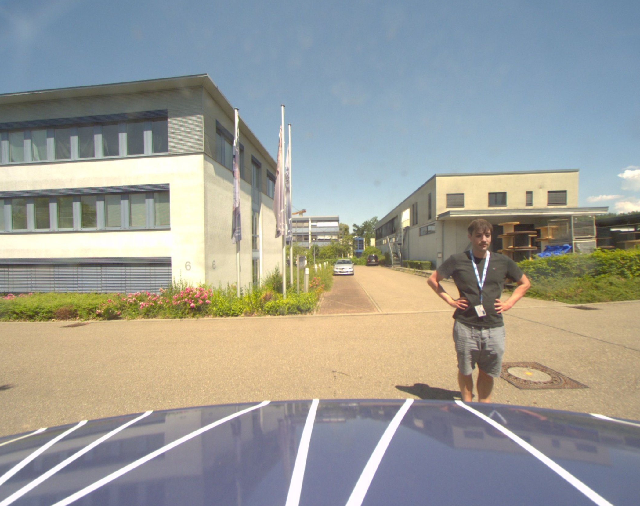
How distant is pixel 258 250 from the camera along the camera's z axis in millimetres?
19437

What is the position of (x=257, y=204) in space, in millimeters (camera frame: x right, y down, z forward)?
(-4254, -3313, 19053)

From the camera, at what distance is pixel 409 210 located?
41.8 meters

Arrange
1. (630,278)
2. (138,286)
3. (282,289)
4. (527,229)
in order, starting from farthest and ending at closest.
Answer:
(527,229) > (138,286) > (630,278) > (282,289)

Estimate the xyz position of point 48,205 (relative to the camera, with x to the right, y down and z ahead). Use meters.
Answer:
(-12.75, -2.22, 12.98)

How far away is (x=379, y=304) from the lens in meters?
9.61

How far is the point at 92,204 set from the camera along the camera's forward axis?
505 inches

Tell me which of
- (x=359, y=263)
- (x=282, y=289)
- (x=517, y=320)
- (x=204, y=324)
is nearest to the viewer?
(x=517, y=320)

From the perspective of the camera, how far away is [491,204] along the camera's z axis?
86.5ft

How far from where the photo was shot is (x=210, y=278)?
1229 cm

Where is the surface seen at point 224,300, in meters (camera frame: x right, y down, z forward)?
(-3.06, 1.53, 8.86)

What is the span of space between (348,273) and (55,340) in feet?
62.5

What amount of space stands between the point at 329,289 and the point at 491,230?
2045 centimetres

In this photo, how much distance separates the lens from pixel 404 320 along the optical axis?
24.5ft

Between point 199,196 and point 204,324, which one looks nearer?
point 204,324

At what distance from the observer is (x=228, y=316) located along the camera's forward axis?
7.96m

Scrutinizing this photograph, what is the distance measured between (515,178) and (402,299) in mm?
23175

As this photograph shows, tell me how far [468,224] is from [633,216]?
10.7 meters

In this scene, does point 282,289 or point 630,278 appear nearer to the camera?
point 282,289

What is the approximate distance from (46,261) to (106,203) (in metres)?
3.86

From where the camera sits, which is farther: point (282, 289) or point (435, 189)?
point (435, 189)

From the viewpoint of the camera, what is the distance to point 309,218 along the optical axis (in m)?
60.3

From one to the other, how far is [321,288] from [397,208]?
35.7 meters
